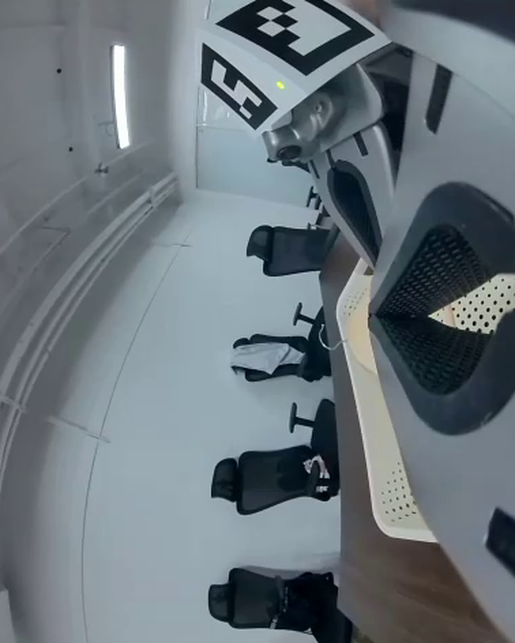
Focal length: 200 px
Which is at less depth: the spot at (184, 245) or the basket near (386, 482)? the basket near (386, 482)
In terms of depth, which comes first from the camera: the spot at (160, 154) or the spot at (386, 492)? the spot at (386, 492)
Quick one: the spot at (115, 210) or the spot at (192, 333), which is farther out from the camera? the spot at (115, 210)
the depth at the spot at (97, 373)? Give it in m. 1.63 m
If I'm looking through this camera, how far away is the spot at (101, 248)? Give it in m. 1.86 m
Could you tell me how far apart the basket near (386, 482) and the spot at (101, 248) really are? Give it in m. 2.66 m
